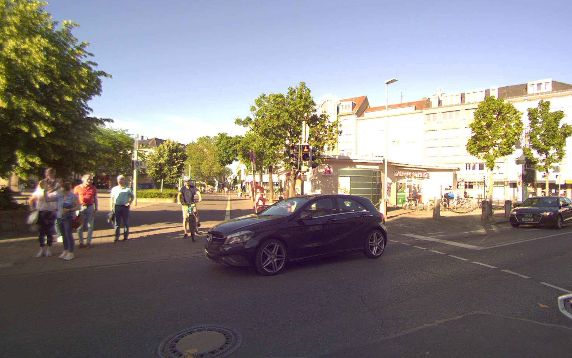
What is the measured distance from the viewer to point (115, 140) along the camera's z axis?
54.7 m

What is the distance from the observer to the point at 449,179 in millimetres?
30578

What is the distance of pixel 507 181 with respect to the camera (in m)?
48.3

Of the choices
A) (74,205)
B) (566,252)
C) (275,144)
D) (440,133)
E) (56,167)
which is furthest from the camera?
(440,133)

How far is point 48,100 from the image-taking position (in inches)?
349

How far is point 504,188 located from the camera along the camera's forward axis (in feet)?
164

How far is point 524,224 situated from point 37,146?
2034 cm

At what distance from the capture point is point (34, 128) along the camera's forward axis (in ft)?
27.6

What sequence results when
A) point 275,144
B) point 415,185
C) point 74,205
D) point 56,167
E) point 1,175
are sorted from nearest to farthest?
point 74,205
point 1,175
point 56,167
point 275,144
point 415,185

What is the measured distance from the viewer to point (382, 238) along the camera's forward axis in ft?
22.5

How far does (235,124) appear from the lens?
27027mm

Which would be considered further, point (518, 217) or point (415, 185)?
point (415, 185)

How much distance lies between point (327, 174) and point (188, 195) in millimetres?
15695

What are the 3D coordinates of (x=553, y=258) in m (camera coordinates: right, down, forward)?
(5.84, 1.64, 6.46)

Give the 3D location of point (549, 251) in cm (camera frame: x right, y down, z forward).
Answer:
(644, 167, 723)

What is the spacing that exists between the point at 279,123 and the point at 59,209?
11.9 meters

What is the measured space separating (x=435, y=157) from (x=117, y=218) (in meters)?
58.0

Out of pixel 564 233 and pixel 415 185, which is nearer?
pixel 564 233

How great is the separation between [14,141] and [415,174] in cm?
2901

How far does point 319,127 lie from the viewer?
18123 millimetres

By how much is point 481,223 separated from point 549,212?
2918 mm

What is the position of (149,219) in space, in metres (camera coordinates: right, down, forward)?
(-6.30, 1.68, 13.34)

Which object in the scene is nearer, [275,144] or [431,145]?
[275,144]
